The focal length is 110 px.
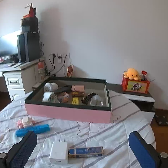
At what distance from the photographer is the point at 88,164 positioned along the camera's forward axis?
0.614ft

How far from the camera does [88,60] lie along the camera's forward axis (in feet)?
4.626

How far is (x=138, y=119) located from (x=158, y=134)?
3.925 feet

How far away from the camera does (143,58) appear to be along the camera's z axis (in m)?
1.276

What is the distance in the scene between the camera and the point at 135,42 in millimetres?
1226

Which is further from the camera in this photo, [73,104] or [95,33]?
[95,33]

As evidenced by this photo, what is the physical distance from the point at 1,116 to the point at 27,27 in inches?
46.46

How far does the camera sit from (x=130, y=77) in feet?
3.928

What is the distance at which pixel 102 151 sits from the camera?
20.8 cm

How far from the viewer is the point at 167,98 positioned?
138.3cm

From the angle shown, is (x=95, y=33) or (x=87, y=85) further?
(x=95, y=33)

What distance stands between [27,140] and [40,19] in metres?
1.645

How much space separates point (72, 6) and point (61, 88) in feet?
4.167

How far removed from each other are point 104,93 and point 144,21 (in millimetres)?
1270

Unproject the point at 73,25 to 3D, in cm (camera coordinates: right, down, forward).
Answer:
(-12.5, -76.1, 126.9)

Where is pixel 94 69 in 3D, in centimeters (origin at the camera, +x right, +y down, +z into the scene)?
(14.3, -19.1, 144.2)

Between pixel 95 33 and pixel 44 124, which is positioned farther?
pixel 95 33

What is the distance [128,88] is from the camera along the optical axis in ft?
4.076

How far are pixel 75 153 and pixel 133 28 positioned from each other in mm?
1444

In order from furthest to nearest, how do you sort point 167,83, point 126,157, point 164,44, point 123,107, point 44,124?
point 167,83
point 164,44
point 123,107
point 44,124
point 126,157

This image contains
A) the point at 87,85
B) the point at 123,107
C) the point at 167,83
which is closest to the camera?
the point at 123,107

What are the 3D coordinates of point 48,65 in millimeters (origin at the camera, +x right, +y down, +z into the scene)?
(-491, -272, 1497)

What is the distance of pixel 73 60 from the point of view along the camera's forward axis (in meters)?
1.438
